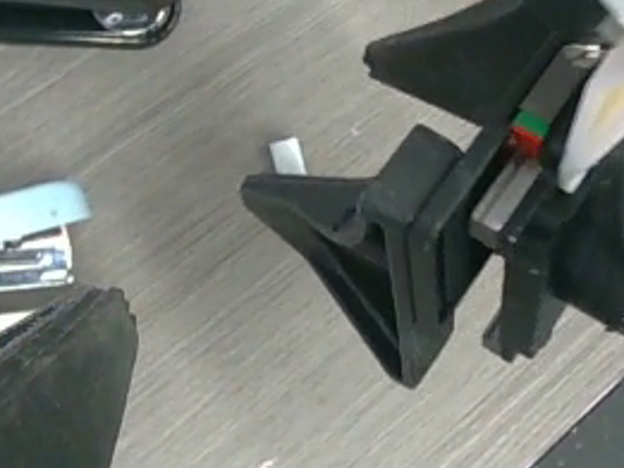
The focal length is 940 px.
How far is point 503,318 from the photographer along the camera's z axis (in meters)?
0.240

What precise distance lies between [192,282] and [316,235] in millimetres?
136

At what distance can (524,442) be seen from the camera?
431mm

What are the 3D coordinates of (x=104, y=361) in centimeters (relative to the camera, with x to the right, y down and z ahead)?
(-2.9, 1.8, 14.0)

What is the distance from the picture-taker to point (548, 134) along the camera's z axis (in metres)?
0.193

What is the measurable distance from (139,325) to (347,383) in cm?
9.1

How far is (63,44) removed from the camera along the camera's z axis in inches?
14.72

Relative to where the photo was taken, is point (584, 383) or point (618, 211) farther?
point (584, 383)

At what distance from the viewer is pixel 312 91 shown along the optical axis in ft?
1.321

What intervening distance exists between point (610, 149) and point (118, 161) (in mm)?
229

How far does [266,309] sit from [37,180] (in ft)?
0.340

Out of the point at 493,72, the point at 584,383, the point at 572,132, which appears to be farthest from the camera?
the point at 584,383

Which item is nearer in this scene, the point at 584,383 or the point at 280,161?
the point at 280,161

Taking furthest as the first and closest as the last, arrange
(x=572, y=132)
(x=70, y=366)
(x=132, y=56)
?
1. (x=132, y=56)
2. (x=572, y=132)
3. (x=70, y=366)

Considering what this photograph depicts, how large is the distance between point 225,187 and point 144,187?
3.2 cm

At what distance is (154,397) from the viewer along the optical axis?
0.385 m

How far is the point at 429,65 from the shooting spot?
0.289 metres

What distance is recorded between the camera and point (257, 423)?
39.6 centimetres

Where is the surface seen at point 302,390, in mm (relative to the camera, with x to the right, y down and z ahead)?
(-3, 65, 402)

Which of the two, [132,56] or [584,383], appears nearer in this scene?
[132,56]

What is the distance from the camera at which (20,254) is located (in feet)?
1.147

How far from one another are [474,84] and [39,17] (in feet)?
0.585

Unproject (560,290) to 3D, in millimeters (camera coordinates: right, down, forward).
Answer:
(59, 13, 219)
